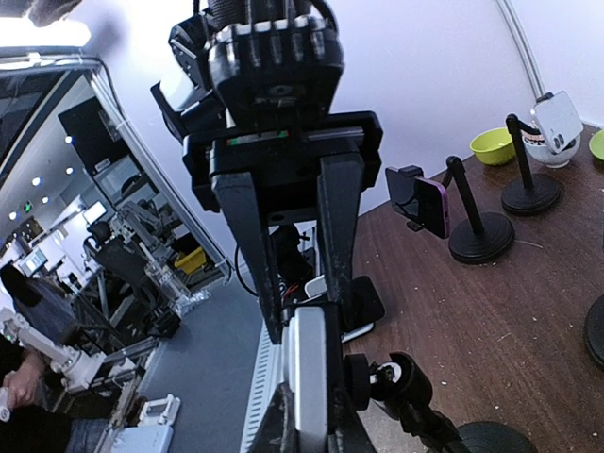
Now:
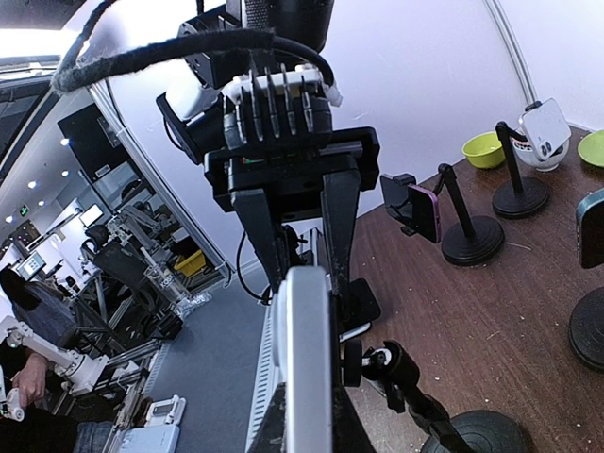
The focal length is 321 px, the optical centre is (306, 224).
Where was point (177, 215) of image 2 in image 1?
[178, 211]
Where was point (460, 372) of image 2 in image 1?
[468, 376]
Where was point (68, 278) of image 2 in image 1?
[70, 275]
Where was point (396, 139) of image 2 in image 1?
[402, 134]
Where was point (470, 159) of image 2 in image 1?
[478, 156]
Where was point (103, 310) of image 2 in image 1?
[104, 308]
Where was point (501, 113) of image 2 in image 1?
[510, 109]
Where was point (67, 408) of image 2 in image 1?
[66, 405]
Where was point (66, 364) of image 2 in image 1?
[62, 360]
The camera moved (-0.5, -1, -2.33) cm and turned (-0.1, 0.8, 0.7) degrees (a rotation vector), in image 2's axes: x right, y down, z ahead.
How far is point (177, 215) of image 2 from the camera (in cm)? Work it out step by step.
In image 1: (178, 211)
Lens distortion: too large to triangulate
Estimated depth ≈ 84.7 cm
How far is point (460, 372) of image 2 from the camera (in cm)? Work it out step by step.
In image 1: (468, 376)
Lens distortion: too large to triangulate
Estimated depth ≈ 32.5 cm
